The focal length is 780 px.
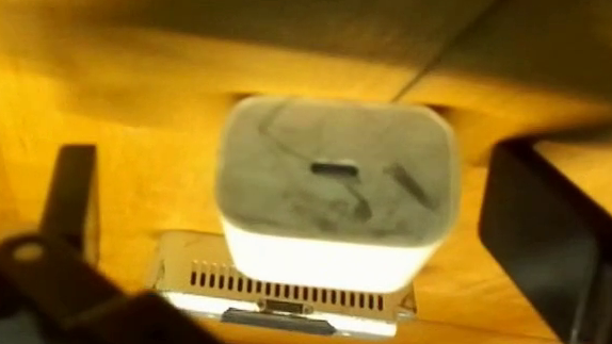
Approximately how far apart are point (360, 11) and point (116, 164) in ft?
0.323

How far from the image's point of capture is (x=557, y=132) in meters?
0.152

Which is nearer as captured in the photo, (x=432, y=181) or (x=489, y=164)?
(x=432, y=181)

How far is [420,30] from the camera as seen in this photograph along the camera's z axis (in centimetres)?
11.9

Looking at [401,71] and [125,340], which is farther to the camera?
[401,71]

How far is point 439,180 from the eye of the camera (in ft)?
0.476

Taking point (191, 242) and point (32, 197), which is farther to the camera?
point (191, 242)

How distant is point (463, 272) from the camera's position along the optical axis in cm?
27.5

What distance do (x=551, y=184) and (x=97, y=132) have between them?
9.3 cm

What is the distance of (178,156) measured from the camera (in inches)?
7.16

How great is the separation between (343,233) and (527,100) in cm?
3.8

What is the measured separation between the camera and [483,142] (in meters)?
0.160

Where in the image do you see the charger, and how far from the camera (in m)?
(337, 193), 0.145 m

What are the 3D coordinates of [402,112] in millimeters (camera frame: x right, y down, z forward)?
(17, -11, 145)

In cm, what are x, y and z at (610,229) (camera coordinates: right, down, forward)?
(4.9, 0.9, 14.0)

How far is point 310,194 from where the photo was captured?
0.144 m

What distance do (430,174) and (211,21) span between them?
0.165 ft

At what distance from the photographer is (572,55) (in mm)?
124
